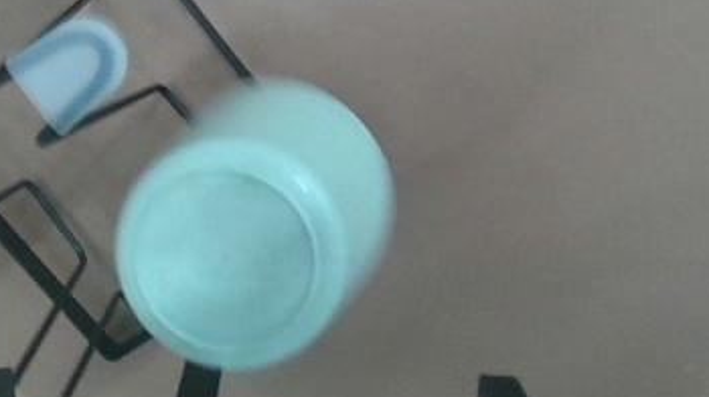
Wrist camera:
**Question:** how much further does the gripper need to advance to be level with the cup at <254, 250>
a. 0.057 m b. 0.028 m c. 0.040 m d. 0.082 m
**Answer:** c

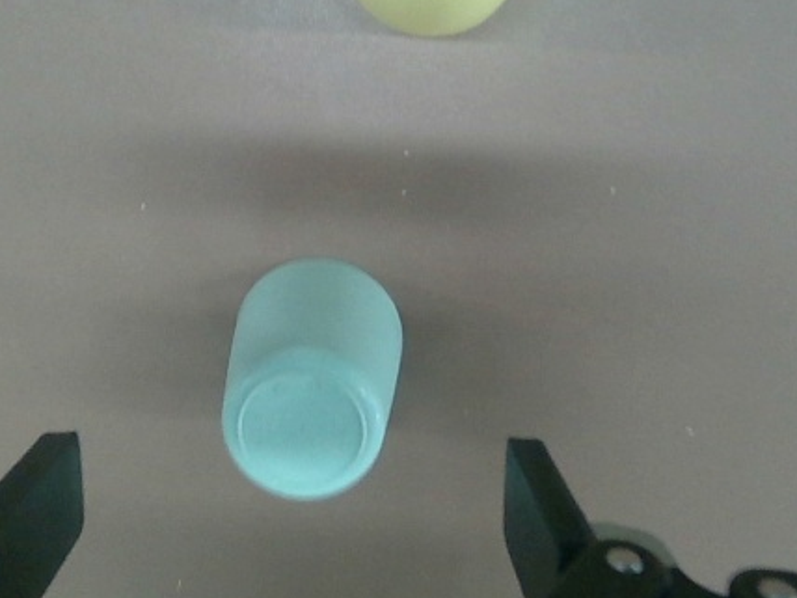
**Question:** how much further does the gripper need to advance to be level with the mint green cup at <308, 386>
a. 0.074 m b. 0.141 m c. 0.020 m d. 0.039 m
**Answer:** a

